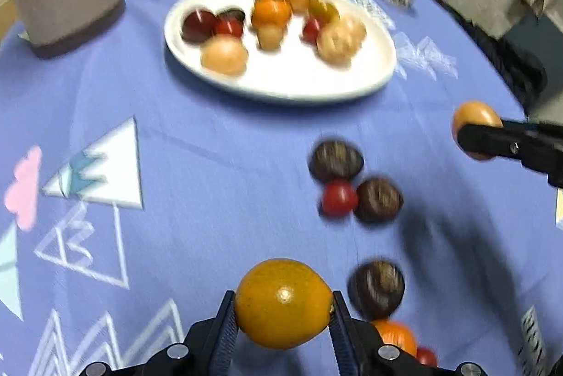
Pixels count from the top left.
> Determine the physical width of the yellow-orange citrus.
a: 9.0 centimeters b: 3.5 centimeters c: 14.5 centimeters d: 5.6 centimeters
b
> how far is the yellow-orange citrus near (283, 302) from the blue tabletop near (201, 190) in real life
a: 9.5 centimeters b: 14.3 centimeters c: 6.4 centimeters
b
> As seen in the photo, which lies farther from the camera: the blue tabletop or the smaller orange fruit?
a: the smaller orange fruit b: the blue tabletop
b
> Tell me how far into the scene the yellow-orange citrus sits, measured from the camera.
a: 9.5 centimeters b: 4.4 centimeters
a
